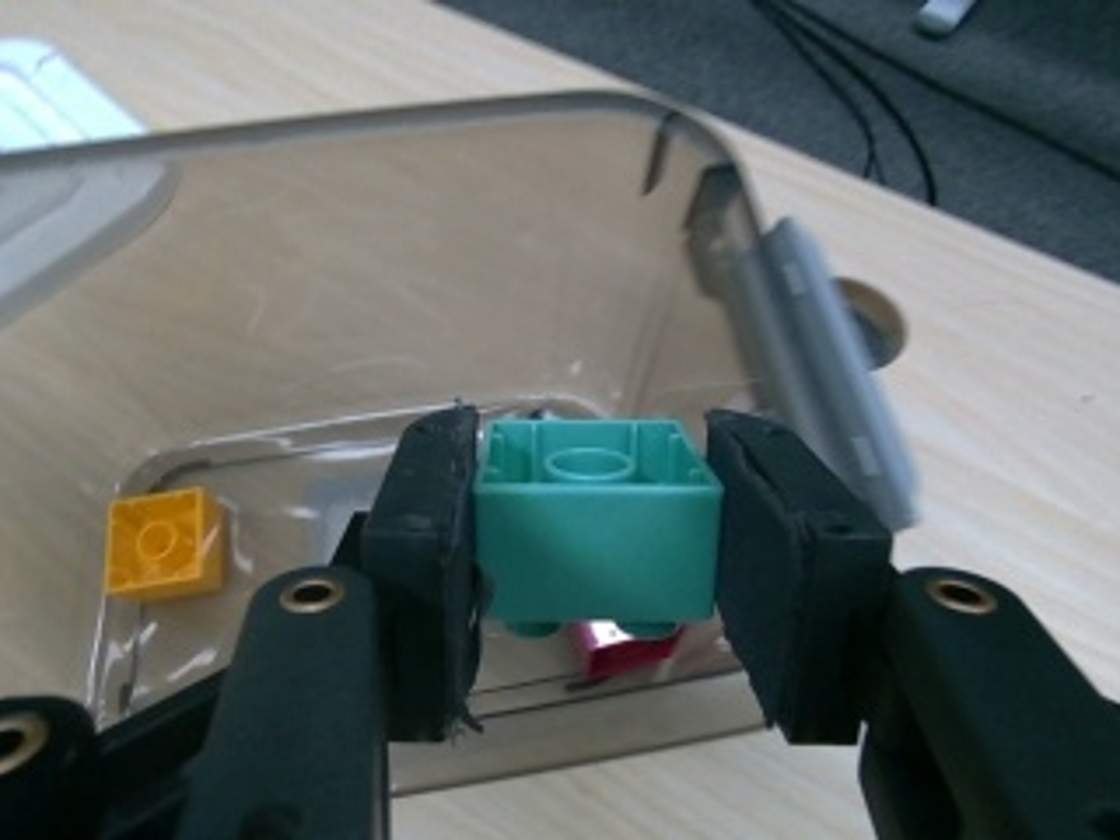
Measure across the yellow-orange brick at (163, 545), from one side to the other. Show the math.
Actual size ≈ 3.5 cm
Edges: (157, 496), (171, 596)
Size in pixels = √((171 − 157)² + (596 − 496)²) = 101 px
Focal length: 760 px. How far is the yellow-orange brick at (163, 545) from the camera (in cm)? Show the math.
Distance = focal length × actual size ÷ size in pixels = 760 × 3.5 ÷ 101 = 26.3 cm
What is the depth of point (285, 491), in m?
0.288
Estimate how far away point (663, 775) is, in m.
0.242
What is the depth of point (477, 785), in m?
0.240
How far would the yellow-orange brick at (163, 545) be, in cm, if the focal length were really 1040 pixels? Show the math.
Distance = focal length × actual size ÷ size in pixels = 1040 × 3.5 ÷ 101 = 36.0 cm
